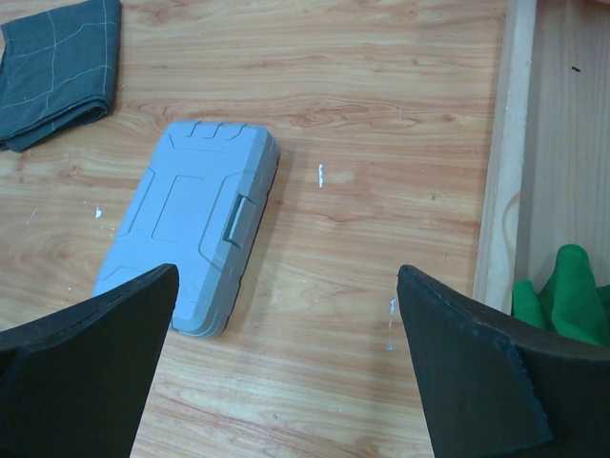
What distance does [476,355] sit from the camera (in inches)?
3.34

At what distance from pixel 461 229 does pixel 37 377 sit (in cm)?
30.4

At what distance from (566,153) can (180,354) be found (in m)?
0.374

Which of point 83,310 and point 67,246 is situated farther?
point 67,246

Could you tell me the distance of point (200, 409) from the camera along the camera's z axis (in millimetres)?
299

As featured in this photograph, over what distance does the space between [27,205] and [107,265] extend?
21.3cm

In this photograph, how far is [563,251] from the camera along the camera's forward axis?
10.31 inches

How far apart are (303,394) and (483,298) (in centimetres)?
15.1

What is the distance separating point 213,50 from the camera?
1.572 feet

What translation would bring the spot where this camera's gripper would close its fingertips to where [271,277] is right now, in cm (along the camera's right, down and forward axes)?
(-2.1, 2.6, 18.3)

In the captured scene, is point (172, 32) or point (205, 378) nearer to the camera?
point (205, 378)

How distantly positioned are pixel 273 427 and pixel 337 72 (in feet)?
1.171

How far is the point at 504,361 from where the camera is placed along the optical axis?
0.239 feet

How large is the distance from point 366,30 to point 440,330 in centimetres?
41.8

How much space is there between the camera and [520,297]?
242 mm

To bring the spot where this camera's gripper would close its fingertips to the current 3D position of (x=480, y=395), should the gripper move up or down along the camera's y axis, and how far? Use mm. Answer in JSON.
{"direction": "down", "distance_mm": 18}

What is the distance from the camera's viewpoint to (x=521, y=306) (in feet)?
0.774

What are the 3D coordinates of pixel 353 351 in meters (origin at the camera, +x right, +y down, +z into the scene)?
(0.040, 0.098, 0.291)

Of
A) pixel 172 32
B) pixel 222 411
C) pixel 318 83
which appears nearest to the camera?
pixel 222 411

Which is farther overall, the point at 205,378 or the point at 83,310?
the point at 205,378

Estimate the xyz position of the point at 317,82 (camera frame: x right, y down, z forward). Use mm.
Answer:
(18, -162, 415)

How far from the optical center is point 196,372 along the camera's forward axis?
31.2 centimetres

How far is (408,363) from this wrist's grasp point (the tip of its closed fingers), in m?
0.177

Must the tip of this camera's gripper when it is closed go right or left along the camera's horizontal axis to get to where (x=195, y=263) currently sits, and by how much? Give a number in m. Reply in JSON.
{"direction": "left", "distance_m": 0.079}

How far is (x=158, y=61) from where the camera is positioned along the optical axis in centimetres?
49.6

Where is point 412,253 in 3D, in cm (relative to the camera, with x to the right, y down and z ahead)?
(9.3, 2.2, 31.2)

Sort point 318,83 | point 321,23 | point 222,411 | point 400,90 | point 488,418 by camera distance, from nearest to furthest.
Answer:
point 488,418, point 222,411, point 400,90, point 318,83, point 321,23
